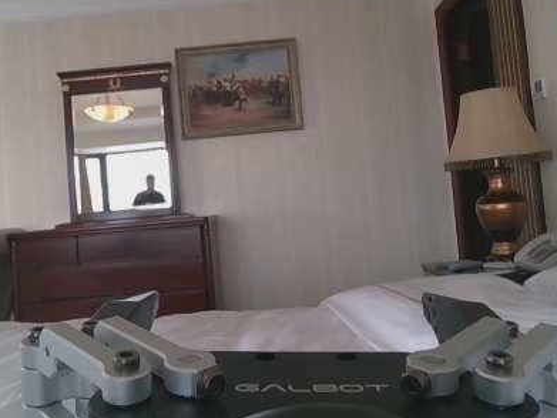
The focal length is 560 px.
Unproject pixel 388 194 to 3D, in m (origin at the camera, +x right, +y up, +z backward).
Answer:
(0.714, 0.096, -3.661)

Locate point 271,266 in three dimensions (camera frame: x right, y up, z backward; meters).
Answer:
(-0.047, -0.365, -3.645)

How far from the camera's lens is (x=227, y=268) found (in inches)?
143.23

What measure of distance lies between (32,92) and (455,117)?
2.747 m

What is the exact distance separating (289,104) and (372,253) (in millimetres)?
1104

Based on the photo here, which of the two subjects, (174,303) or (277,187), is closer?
(174,303)

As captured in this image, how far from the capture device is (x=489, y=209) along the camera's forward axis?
235.0cm

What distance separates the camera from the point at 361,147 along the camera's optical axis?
3.656 metres

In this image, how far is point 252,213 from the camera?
143.37 inches

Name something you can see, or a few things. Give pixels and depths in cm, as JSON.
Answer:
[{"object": "bed", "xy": [287, 328], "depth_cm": 133.2}]

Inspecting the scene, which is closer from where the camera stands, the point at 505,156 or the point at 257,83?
the point at 505,156

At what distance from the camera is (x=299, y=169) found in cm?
364.7

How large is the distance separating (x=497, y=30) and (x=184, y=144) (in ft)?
6.494

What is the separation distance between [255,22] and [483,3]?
1414 mm

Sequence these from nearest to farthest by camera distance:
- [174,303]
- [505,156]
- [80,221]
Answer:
1. [505,156]
2. [174,303]
3. [80,221]

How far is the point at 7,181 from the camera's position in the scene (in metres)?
3.592

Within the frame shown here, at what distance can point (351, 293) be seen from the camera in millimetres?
1602

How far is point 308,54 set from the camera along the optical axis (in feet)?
11.947
